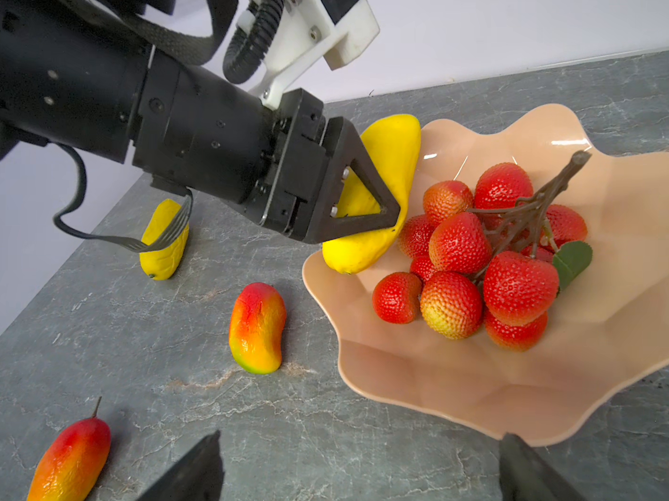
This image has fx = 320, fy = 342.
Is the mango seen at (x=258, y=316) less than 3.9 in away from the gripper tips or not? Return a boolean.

false

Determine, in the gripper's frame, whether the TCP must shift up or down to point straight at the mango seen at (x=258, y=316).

down

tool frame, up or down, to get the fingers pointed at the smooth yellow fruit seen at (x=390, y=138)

up

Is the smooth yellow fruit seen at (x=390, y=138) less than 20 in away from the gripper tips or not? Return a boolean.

true

